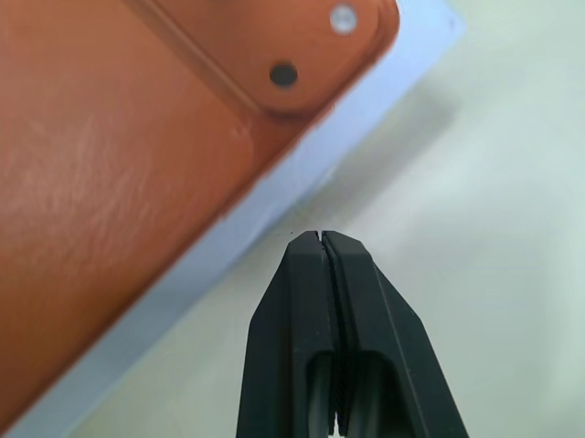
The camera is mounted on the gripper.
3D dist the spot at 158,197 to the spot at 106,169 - 1.5 centimeters.
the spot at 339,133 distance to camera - 8.9 centimeters.
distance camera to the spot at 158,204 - 9.1 centimeters.
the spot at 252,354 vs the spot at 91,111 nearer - The spot at 252,354.
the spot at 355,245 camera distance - 8.1 centimeters.
